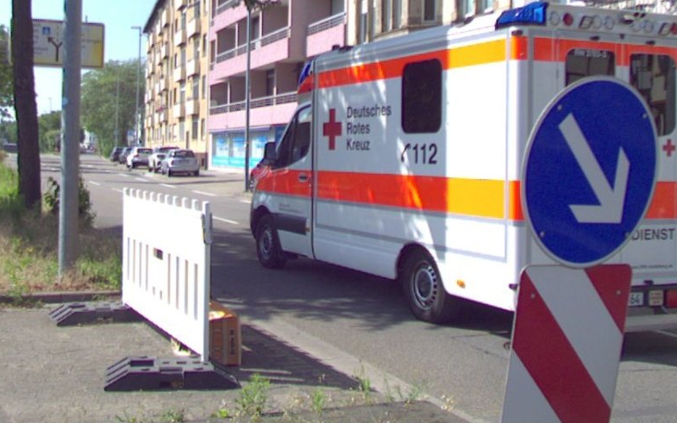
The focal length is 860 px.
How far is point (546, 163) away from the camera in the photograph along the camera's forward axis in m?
2.65

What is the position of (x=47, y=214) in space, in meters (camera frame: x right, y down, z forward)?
(-5.27, 0.06, 15.04)

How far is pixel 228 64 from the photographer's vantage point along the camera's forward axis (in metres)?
46.8

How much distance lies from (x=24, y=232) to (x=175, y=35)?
58.2m

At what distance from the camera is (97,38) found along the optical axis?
39842 millimetres

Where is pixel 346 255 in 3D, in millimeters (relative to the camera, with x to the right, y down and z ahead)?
(54, 448, 9368)

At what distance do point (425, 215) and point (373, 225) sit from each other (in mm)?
966

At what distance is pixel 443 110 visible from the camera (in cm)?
759

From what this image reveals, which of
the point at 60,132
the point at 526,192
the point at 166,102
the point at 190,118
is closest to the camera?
the point at 526,192

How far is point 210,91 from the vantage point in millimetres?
54800

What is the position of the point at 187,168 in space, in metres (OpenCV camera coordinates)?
(-7.86, -2.16, 43.93)

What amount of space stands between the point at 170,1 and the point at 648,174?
72.1 meters

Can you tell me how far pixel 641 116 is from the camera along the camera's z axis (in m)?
2.82

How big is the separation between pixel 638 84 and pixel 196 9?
198 ft

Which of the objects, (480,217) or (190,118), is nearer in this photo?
(480,217)

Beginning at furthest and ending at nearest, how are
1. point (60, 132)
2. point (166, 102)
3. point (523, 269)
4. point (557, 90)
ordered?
point (166, 102) > point (60, 132) > point (523, 269) > point (557, 90)

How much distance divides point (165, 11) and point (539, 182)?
7315 cm

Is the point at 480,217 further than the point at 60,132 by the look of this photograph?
No

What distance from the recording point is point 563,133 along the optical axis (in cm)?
266

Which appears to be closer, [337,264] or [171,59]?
[337,264]

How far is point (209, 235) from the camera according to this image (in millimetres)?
5422

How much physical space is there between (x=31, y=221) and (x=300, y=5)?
2677 centimetres

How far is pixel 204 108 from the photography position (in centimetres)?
5546
